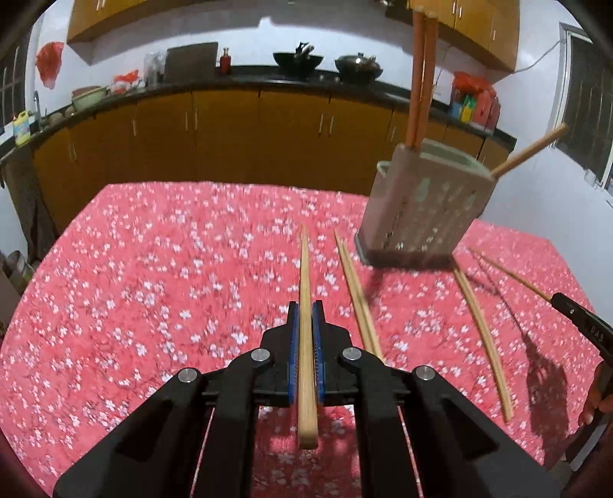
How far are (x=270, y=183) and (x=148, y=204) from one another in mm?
1179

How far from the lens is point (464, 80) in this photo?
1.270 metres

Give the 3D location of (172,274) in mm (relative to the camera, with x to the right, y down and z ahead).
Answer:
(-142, 27, 223)

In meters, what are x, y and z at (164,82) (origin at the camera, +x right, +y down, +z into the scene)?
(-1.070, -1.266, 1.219)

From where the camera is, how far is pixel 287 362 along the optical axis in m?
0.071

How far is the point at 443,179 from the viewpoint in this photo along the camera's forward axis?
0.631ft

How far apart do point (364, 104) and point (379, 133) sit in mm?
213

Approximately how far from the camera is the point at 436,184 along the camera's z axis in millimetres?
196

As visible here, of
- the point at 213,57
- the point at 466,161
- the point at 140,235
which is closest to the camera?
the point at 466,161

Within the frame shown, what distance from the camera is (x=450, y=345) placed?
199mm

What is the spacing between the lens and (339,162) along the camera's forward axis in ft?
4.492

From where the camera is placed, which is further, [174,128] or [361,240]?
[174,128]

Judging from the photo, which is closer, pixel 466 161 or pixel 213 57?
pixel 466 161

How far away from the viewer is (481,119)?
1.293 metres

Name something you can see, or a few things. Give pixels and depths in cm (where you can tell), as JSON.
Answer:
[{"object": "perforated beige utensil holder", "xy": [423, 208], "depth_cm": 21.9}, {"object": "bamboo chopstick", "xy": [305, 291]}]

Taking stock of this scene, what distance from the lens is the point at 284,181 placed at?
143.1 centimetres

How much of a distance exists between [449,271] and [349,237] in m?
0.150

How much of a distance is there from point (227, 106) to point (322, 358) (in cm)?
135.0
